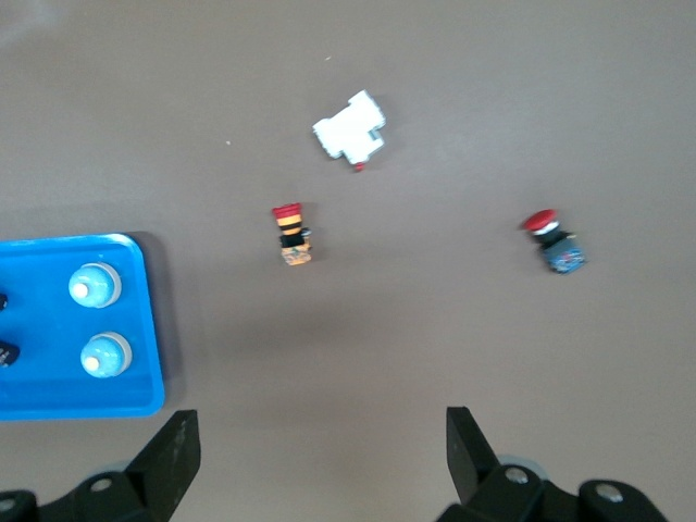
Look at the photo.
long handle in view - No
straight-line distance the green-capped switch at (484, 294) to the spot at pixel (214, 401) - Not found
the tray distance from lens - 60.3 cm
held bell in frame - No
